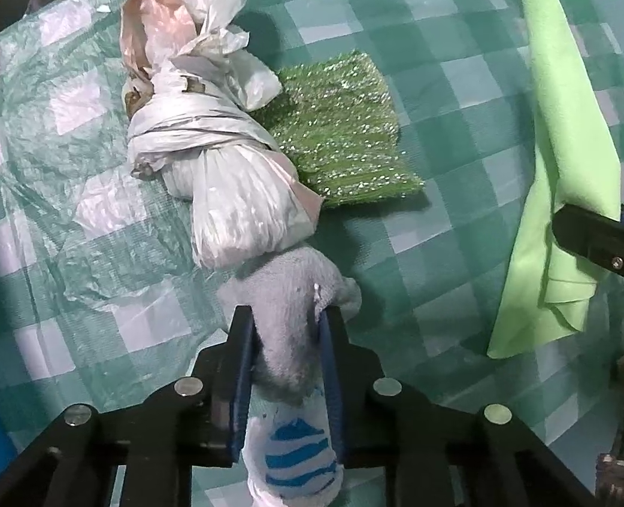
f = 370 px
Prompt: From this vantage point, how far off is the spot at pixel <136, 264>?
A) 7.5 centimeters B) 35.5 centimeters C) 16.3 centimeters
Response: C)

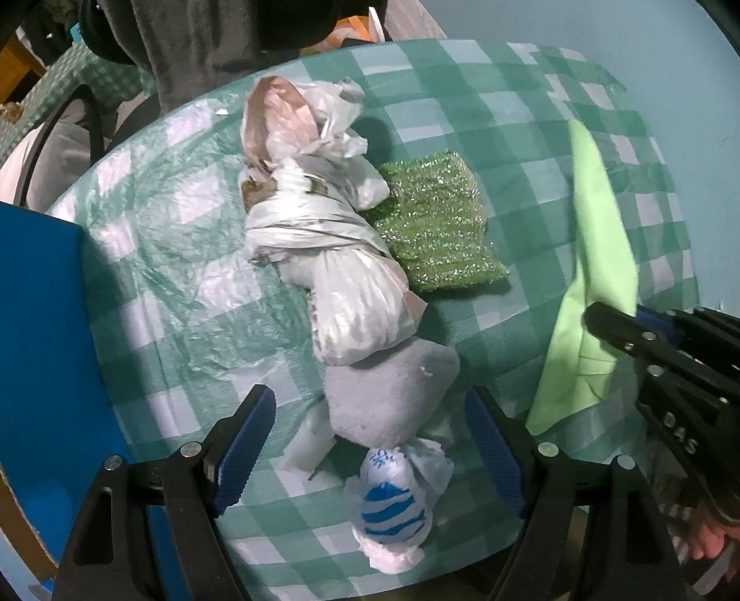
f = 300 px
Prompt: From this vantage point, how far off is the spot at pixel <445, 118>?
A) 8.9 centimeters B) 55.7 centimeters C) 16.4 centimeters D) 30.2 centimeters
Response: C)

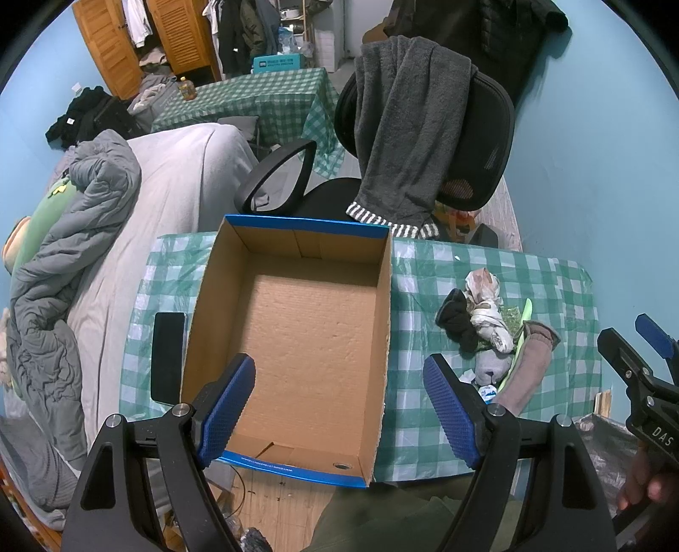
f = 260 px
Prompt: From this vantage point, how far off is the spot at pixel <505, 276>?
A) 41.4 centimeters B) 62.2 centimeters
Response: A)

